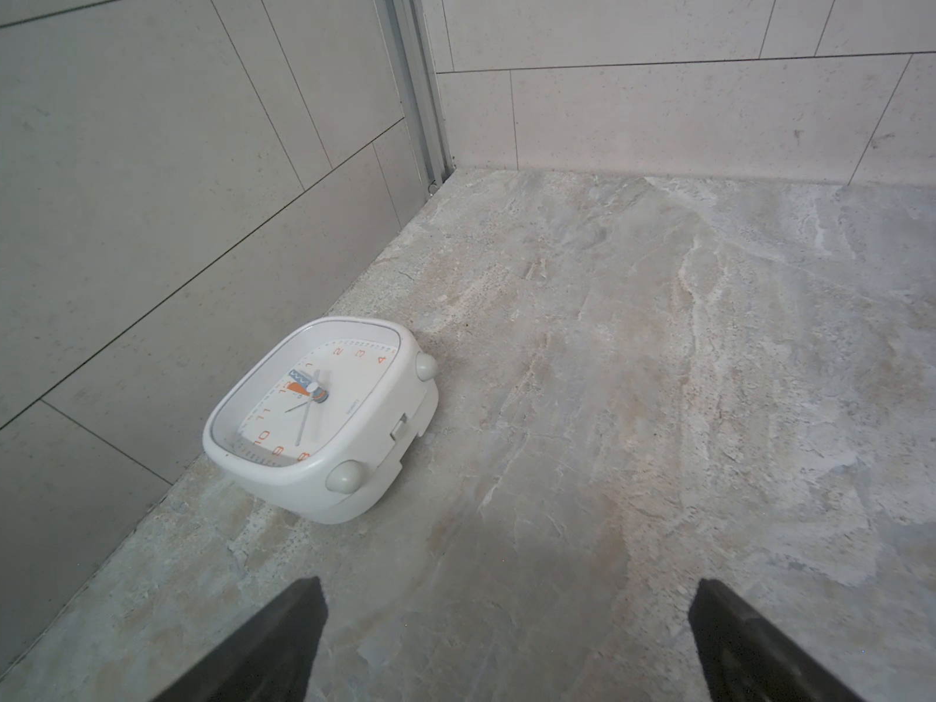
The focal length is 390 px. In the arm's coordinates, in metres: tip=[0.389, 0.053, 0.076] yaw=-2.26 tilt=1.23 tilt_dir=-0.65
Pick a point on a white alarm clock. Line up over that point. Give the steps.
White alarm clock: at (309, 432)
Going straight down, the gripper lands at: (525, 659)
Offset right in the picture: about -0.089 m
Offset up in the picture: about 0.075 m
Picture right, in the arm's axes = (cos(yaw), sin(yaw)) = (cos(-2.26), sin(-2.26)) = (-0.636, -0.772)
Picture up, in the arm's axes = (-sin(yaw), cos(yaw)) = (0.772, -0.636)
Move = offset right * picture right + offset up * picture up = -0.089 * (-0.636, -0.772) + 0.075 * (0.772, -0.636) = (0.115, 0.021) m
Target = tip + move = (0.389, 0.053) + (0.115, 0.021) = (0.504, 0.074) m
Distance to move = sqrt(0.115^2 + 0.021^2) = 0.117 m
Already lined up (within 0.02 m)? 0.117 >= 0.02, so no
